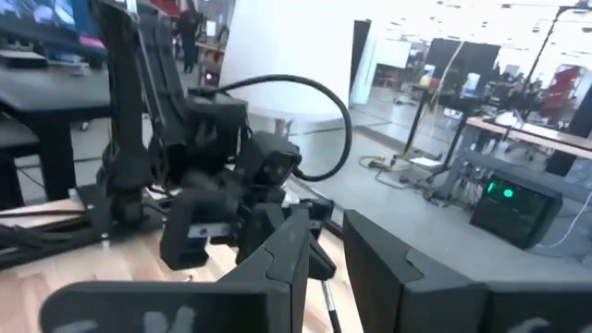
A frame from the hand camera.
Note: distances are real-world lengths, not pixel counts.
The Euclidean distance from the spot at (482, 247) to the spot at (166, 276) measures two hundred fifty-four centimetres.
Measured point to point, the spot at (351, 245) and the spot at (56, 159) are ninety-seven centimetres apart.
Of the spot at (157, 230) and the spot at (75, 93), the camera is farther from the spot at (75, 93).
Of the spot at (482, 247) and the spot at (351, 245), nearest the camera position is the spot at (351, 245).
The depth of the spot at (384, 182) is three hundred fifteen centimetres.
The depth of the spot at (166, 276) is fifty centimetres.
